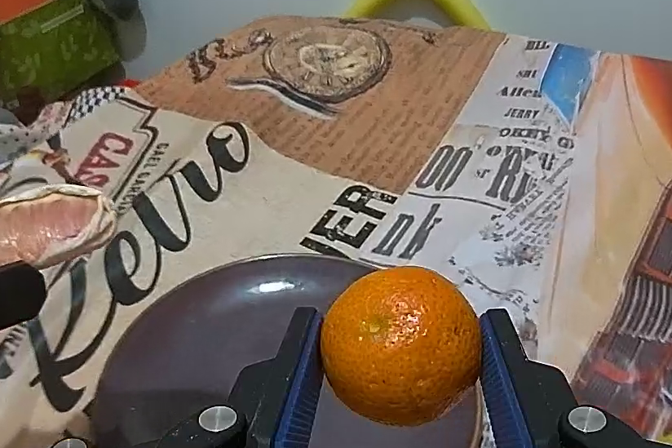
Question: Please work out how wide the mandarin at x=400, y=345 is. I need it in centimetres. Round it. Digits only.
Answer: 4

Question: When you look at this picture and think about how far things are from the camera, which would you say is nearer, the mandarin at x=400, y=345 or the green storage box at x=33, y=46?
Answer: mandarin

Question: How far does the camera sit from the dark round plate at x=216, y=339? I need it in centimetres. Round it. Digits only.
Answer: 26

